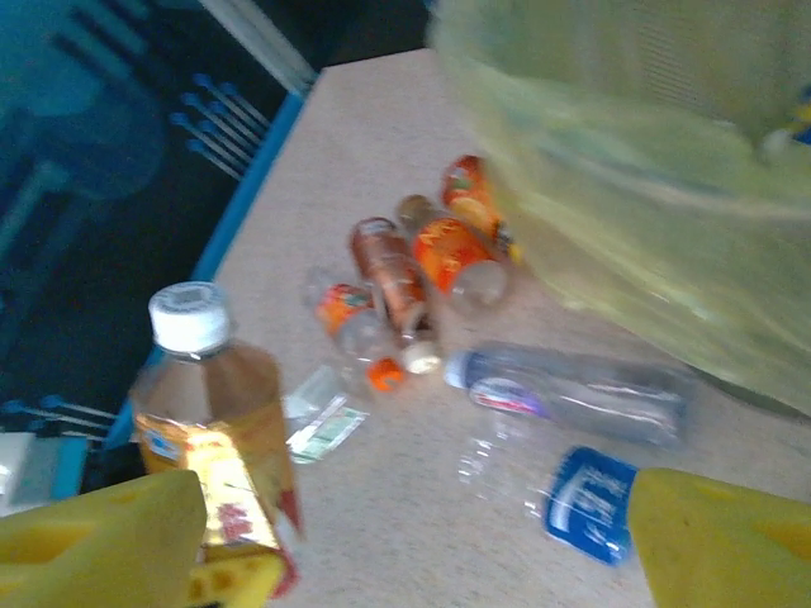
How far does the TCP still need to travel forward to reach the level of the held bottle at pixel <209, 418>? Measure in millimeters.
97
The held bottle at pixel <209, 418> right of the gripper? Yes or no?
no
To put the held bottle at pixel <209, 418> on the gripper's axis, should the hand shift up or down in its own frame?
down
